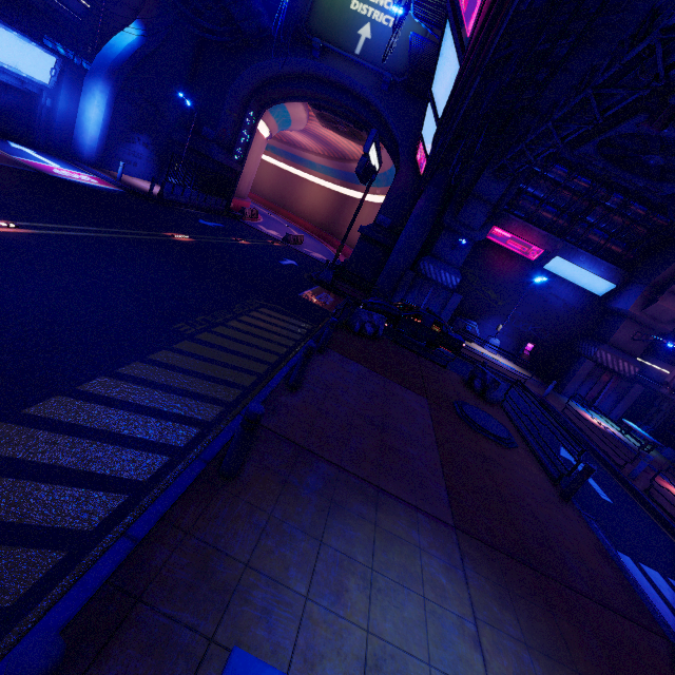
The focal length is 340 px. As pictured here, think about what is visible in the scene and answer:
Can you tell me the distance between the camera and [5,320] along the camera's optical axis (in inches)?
213

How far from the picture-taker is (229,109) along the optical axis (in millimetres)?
24641

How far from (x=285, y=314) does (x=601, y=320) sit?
957 inches

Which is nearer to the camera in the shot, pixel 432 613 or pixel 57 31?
pixel 432 613

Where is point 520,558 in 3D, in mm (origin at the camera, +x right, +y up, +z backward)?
(3003, -3626, -5539)

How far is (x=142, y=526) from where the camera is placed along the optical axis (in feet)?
11.1

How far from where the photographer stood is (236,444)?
165 inches

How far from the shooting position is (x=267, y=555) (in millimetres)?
3680

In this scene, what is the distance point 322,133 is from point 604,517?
44.8m

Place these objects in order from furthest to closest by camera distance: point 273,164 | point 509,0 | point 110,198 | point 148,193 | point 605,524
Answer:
point 273,164 → point 148,193 → point 110,198 → point 605,524 → point 509,0

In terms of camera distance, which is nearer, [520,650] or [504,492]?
[520,650]

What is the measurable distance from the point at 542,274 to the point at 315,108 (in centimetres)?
2244

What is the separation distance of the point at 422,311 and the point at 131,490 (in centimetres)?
1432

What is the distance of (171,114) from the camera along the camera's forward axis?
23.8 metres

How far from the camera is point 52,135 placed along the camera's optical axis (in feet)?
62.4

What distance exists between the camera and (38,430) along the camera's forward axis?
399 cm

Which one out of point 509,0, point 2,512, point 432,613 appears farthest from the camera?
point 509,0

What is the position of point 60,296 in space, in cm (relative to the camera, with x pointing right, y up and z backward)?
(-549, 81, -669)

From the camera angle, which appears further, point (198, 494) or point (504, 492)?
point (504, 492)

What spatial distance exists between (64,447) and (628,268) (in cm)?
3011

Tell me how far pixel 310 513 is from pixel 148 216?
1638 centimetres

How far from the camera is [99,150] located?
65.1 feet

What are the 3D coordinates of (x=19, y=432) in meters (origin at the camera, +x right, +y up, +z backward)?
(-3.64, -1.09, -3.87)
